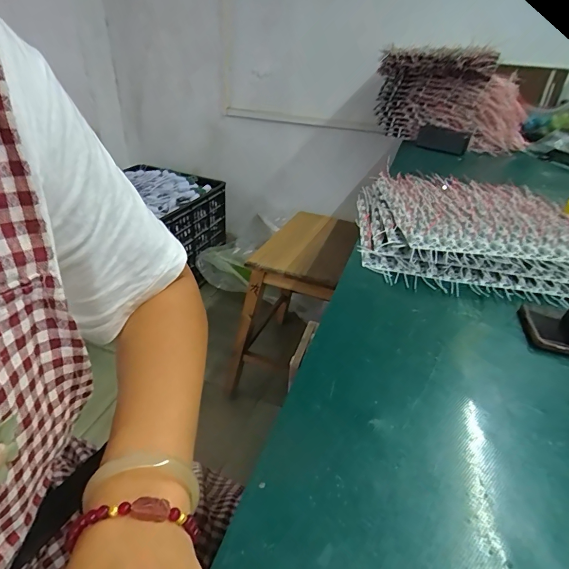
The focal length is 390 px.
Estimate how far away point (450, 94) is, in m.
1.017
